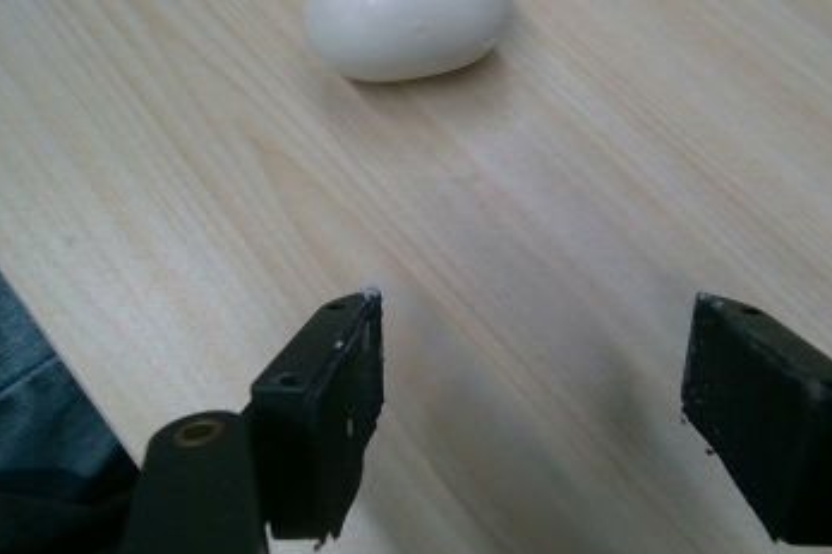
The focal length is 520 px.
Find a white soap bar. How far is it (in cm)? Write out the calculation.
Location: (387, 41)
Endpoints: (308, 40), (495, 40)
Size in the image = 495 − 308 = 187 px
Real size ≈ 4.5 cm
Distance from the camera = focal length × real size ÷ size in the image = 520 × 4.5 ÷ 187 = 12.5 cm
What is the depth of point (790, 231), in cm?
13.3
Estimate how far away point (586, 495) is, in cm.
11.6
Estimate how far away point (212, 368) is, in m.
0.123
